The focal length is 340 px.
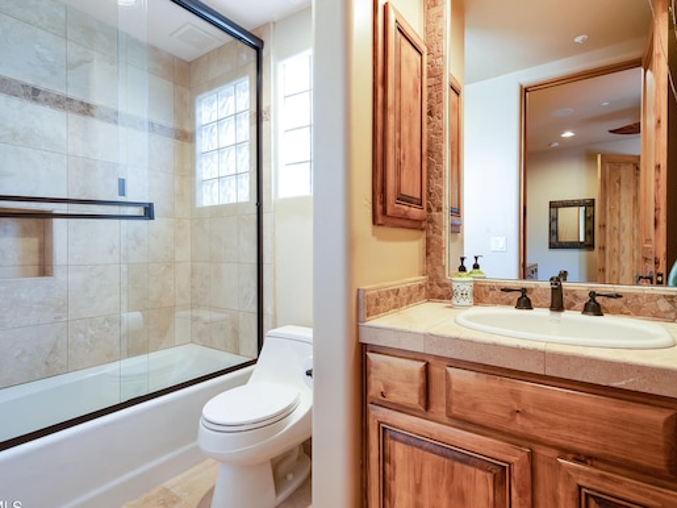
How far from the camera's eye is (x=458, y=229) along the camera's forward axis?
1474 millimetres

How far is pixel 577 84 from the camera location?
1.27m

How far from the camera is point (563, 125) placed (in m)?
1.30

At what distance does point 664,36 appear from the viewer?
109 centimetres

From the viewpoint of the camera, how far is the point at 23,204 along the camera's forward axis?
2.00 m

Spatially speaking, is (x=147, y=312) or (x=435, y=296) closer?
(x=435, y=296)

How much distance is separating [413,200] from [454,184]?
278 mm

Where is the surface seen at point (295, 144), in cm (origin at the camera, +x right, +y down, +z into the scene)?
(-27, -69, 215)

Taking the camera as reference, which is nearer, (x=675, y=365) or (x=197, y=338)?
(x=675, y=365)

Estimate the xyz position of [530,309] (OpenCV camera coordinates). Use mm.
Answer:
(706, 204, 1237)

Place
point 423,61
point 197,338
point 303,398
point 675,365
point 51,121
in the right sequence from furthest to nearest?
1. point 197,338
2. point 51,121
3. point 303,398
4. point 423,61
5. point 675,365

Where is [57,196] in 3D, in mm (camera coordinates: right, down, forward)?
(-1680, -344, 2108)

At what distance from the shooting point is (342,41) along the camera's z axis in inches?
39.8

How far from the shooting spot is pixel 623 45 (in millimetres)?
1163

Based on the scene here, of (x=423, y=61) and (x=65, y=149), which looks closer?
(x=423, y=61)

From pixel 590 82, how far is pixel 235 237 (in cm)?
212

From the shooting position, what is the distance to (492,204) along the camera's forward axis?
56.9 inches

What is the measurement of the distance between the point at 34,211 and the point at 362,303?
2098mm

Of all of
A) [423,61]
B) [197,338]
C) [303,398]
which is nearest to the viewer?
[423,61]

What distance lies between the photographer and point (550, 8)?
1.28 m

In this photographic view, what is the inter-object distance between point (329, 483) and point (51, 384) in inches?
72.4

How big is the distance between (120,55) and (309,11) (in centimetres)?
130

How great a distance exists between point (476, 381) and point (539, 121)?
1079 mm
